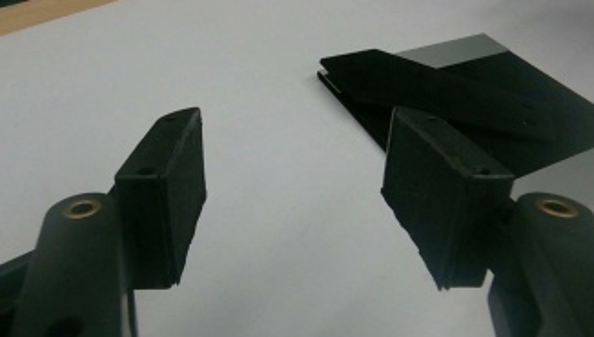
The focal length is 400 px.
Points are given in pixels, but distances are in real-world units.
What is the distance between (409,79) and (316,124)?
7.8 centimetres

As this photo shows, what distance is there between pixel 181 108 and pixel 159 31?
3.95 inches

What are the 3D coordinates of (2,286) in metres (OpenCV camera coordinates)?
(-0.047, 0.019, 0.060)

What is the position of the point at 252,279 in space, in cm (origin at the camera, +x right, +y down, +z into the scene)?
(-1.9, 4.8, 17.0)

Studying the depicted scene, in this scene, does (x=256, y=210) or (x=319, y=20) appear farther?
(x=319, y=20)

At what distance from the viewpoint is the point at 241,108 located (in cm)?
24.9

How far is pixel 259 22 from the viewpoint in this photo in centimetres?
32.9

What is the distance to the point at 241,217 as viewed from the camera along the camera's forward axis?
0.629 ft

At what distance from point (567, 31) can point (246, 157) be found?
329 millimetres

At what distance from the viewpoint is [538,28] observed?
1.195 feet

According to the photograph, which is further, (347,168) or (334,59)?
(334,59)

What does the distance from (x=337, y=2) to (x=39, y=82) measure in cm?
25.9

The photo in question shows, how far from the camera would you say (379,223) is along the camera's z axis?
0.198 m

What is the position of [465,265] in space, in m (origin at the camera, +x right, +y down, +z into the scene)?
(0.033, 0.019, 0.081)

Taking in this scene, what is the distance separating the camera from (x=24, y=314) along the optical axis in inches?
1.88

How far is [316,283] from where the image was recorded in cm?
17.2

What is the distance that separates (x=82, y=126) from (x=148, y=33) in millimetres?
113

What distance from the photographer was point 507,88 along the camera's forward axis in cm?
28.7

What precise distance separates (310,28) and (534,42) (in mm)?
192

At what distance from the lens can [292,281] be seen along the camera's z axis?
172mm

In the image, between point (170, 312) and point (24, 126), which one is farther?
point (24, 126)

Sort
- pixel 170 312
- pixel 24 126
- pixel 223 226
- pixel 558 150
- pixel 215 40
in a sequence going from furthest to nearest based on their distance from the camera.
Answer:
pixel 215 40 → pixel 558 150 → pixel 24 126 → pixel 223 226 → pixel 170 312

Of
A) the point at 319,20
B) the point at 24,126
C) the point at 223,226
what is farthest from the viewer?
the point at 319,20
